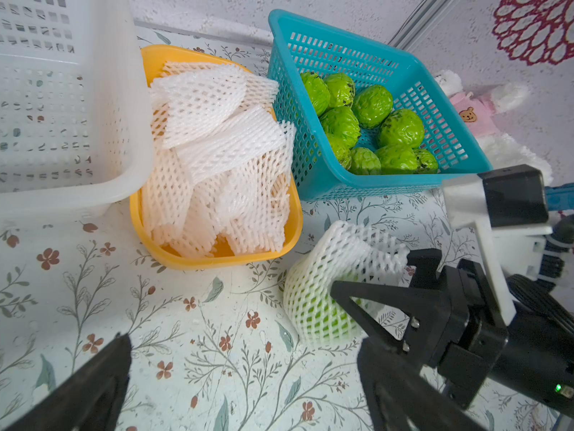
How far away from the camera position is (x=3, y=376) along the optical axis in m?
0.142

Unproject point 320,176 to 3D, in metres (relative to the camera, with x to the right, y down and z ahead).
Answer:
(0.036, -0.043, 0.291)

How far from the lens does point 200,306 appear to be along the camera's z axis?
22.9 cm

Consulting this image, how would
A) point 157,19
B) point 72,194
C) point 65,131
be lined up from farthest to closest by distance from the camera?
point 157,19 → point 65,131 → point 72,194

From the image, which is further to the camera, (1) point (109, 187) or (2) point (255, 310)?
(2) point (255, 310)

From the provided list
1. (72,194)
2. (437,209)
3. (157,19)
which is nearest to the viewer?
(72,194)

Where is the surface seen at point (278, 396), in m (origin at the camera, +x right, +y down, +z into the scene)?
(-0.010, 0.164, 0.236)

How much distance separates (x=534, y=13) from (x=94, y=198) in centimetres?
74.4

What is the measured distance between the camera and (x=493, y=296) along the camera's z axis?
0.200m

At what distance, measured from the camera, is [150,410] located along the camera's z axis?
18.0 cm

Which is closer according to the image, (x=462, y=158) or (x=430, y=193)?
(x=462, y=158)

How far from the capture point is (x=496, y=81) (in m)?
0.558

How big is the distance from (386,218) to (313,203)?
0.466ft

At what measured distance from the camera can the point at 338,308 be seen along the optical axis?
0.227 m

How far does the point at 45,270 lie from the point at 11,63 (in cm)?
22.7

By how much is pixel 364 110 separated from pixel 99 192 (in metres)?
0.460

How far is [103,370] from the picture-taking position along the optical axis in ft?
0.224

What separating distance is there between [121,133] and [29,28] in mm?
190

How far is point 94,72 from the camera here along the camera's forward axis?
9.37 inches

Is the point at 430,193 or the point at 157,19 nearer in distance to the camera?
the point at 157,19

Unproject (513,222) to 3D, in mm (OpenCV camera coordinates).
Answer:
(133, 4, 168)

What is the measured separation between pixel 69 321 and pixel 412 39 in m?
0.833

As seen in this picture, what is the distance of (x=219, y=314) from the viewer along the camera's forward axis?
0.236 m
